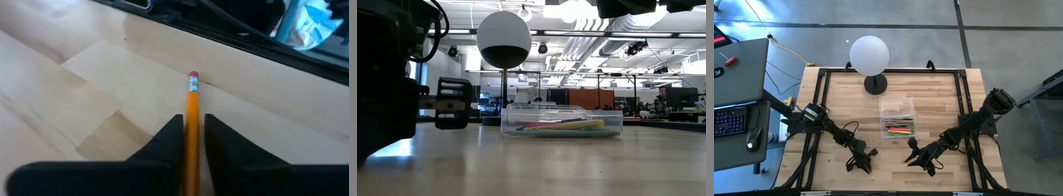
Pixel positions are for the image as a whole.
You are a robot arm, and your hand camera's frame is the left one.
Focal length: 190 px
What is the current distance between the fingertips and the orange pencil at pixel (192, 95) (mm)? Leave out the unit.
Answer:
18
